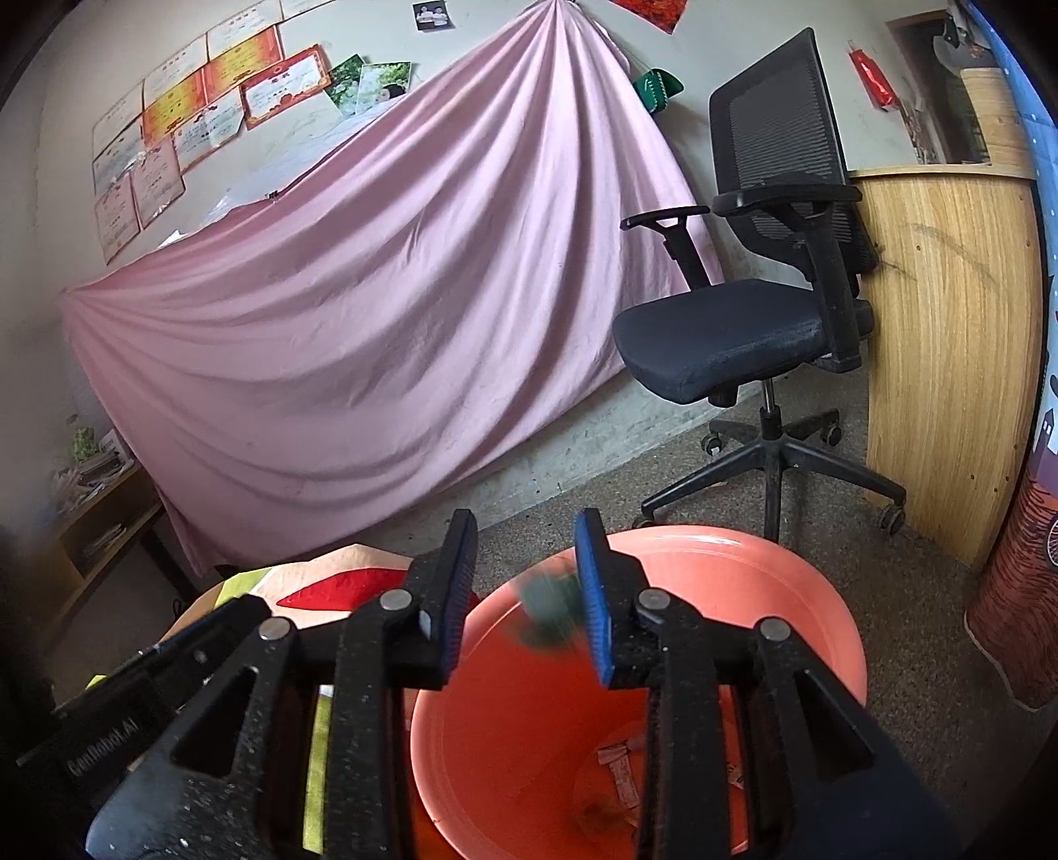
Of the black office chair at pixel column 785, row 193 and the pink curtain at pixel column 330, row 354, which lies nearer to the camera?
the black office chair

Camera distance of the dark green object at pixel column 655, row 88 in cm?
81.7cm

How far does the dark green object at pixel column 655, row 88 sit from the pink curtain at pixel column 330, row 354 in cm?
117.4cm

